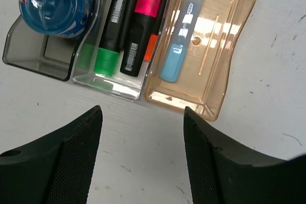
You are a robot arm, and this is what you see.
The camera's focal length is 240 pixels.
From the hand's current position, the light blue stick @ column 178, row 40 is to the right.
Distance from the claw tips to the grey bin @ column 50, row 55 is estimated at 22 cm.
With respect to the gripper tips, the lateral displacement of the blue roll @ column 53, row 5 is 9 cm to the left.
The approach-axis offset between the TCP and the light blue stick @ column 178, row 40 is 14 cm.
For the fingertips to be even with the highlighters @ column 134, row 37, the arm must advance 13 cm.
